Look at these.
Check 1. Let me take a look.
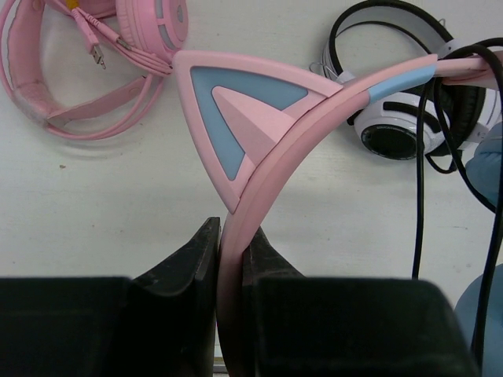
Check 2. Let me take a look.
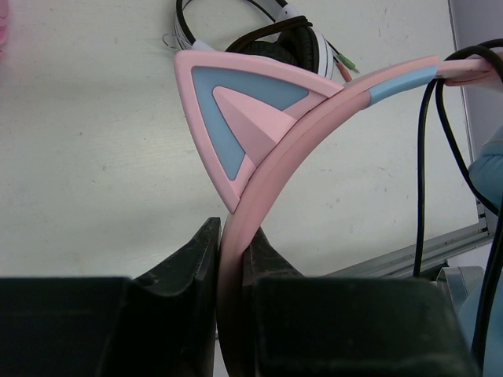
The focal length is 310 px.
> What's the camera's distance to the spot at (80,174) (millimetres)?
343
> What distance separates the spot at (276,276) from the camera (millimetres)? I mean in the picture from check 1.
79
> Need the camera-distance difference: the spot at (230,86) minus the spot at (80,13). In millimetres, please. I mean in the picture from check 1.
-188
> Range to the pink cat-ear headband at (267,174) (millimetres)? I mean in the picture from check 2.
98
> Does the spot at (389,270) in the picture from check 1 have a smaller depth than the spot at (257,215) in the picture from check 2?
nope
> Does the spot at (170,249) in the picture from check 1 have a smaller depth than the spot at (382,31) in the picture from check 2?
yep
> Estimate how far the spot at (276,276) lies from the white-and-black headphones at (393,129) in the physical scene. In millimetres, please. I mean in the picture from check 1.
289
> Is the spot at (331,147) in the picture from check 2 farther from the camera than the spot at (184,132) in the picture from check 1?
yep
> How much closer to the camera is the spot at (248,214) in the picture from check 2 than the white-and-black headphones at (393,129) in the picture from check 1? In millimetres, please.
214
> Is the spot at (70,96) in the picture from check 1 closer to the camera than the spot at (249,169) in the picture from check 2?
nope
